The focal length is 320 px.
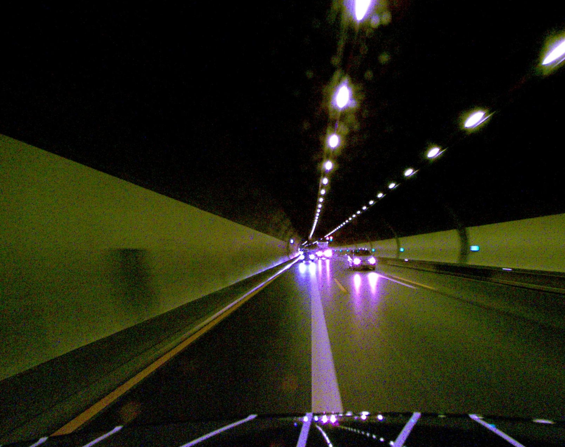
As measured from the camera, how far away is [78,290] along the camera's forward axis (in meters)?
5.60

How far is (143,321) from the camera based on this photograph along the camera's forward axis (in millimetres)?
7013

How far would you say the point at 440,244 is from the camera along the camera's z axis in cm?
3019

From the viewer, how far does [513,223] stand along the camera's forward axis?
18.6m

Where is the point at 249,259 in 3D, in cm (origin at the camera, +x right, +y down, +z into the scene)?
(-195, 228, 2012)

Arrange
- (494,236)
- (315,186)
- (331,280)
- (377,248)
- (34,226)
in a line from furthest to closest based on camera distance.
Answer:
(377,248), (315,186), (494,236), (331,280), (34,226)

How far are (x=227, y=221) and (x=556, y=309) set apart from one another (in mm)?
12277

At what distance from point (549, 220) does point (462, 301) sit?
1097 cm

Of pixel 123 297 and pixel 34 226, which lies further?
pixel 123 297

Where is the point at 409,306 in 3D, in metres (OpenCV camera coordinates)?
(3.69, 2.38, 8.65)

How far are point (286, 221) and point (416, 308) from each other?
90.4ft

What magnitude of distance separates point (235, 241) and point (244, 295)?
5251mm

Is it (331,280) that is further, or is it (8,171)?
(331,280)

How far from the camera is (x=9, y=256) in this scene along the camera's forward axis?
14.9 ft

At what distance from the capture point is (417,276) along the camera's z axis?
18.1 metres

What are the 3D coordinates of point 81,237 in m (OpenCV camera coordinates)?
(-3.44, 0.26, 5.86)

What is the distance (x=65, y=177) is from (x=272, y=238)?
2646 centimetres

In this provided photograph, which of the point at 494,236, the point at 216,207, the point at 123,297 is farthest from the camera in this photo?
the point at 494,236

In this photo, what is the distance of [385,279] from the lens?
1646 cm

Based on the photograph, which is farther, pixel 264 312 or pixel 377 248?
pixel 377 248

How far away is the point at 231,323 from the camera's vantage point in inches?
293

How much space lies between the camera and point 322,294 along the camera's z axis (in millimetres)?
11858

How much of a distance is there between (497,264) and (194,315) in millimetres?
20827
